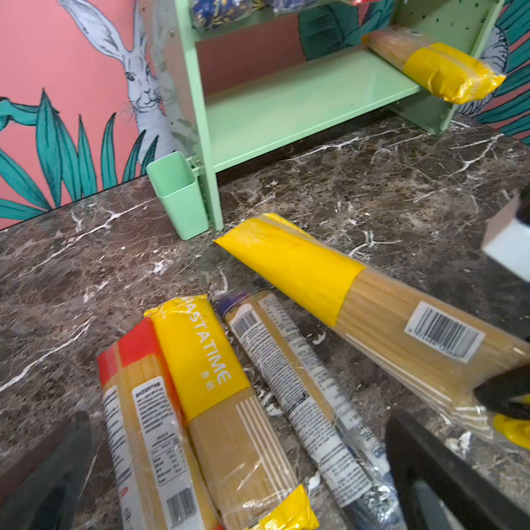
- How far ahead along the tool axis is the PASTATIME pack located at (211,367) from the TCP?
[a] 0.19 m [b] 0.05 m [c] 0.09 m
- [a] 0.19 m
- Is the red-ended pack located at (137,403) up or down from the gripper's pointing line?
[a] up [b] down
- [b] down
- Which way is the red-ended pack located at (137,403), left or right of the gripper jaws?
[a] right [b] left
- [b] left
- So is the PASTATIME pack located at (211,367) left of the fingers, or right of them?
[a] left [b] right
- [a] left
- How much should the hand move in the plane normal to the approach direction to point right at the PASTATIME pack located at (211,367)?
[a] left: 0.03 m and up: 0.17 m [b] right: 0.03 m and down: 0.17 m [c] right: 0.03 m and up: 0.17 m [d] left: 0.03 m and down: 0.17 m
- [d] left: 0.03 m and down: 0.17 m
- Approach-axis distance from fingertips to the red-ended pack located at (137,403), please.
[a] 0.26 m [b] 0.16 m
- [b] 0.16 m
